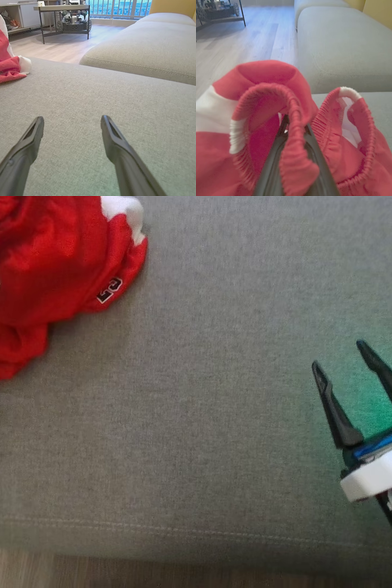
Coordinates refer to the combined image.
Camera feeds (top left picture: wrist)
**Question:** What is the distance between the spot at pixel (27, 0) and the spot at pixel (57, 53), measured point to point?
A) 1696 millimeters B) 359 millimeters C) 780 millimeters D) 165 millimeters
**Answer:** A

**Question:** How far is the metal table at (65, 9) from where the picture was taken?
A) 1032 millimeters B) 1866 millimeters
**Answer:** B

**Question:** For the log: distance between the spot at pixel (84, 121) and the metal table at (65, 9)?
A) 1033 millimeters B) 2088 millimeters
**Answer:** B

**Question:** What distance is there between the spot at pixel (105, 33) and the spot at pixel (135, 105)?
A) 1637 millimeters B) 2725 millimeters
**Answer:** B

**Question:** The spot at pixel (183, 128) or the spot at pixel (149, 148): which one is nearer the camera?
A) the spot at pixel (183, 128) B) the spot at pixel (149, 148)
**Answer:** B

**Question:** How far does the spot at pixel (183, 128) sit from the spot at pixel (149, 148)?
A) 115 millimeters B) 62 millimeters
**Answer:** B

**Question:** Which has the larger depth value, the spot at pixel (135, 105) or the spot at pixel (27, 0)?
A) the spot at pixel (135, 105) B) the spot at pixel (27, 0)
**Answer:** B

